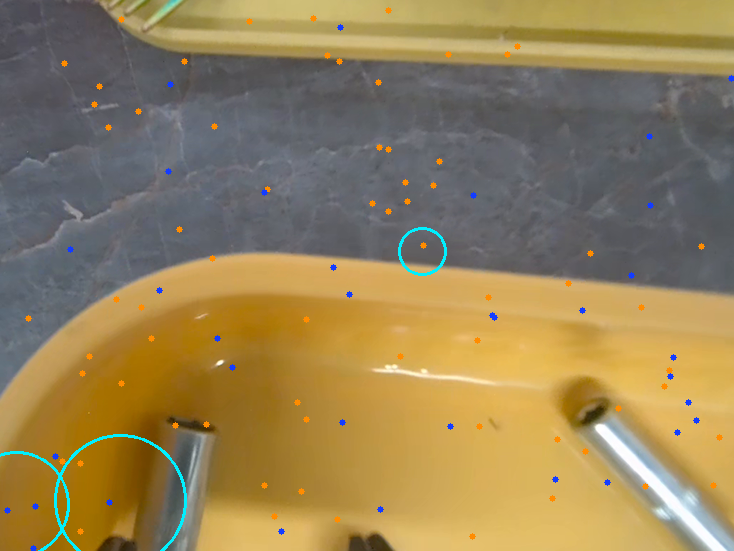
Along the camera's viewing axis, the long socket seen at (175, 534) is 10.9cm out.
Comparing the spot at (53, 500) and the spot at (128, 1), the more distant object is the spot at (128, 1).
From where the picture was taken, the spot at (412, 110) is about 14.8cm away.
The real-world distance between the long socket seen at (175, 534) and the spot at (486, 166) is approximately 12.6cm.
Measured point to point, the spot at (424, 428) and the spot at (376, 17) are 10.9cm apart.
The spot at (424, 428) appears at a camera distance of 13.5cm.
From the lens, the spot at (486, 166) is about 15.1cm away.
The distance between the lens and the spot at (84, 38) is 13.1cm.
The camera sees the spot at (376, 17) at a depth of 14.4cm.
